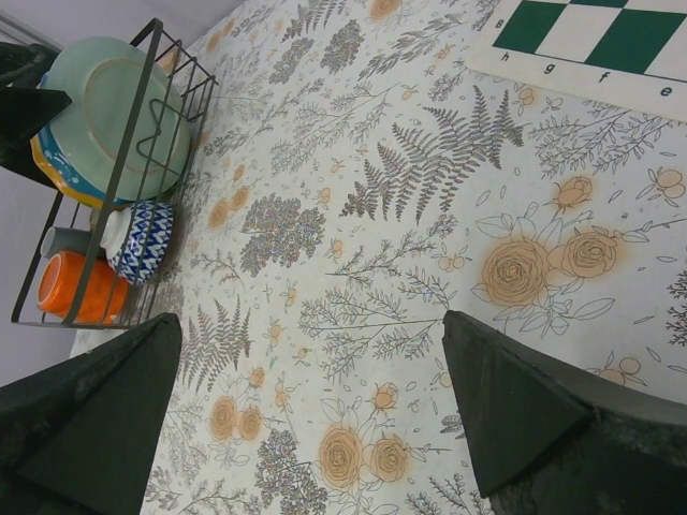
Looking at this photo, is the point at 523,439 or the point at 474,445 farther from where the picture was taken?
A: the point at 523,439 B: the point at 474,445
B: the point at 474,445
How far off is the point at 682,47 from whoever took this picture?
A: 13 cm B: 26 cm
B: 26 cm
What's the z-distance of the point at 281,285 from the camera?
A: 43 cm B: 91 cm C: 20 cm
A: 43 cm
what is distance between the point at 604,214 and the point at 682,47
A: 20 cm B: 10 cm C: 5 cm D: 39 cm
B: 10 cm
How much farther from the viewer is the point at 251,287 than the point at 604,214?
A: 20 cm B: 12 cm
A: 20 cm
